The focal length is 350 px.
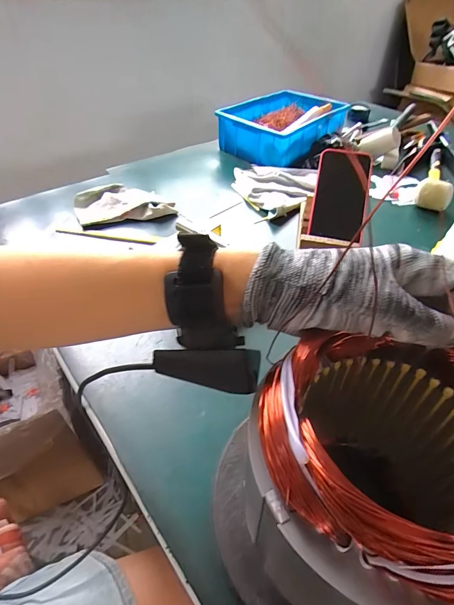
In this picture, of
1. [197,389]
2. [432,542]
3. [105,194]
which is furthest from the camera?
[105,194]

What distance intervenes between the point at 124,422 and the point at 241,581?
0.574 feet

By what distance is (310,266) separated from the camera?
0.637 feet

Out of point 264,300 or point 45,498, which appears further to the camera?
point 45,498

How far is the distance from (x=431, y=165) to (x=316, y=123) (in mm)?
268

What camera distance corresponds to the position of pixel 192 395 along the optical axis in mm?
374

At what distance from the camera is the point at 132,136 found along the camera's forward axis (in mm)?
1270

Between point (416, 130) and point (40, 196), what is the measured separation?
3.110 ft

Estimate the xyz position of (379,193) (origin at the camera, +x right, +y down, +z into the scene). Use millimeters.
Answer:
(321, -229, 734)

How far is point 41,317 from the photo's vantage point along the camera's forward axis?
0.22 meters

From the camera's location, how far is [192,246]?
0.698ft

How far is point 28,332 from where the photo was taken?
226 mm

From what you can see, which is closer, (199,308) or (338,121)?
(199,308)

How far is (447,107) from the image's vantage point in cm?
152.0

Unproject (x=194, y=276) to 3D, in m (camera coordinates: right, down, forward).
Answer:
(-0.019, -0.015, 0.206)

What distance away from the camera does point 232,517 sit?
0.930 feet

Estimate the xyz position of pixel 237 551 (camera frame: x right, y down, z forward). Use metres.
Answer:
(0.008, 0.188, 0.264)

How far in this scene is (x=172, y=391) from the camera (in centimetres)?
38.0

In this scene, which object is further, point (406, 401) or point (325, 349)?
point (406, 401)

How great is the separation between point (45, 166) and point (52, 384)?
813 mm

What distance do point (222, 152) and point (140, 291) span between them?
69.7 centimetres

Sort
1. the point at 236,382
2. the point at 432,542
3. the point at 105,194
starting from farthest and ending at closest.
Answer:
the point at 105,194 > the point at 236,382 > the point at 432,542

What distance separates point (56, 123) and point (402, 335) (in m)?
1.32
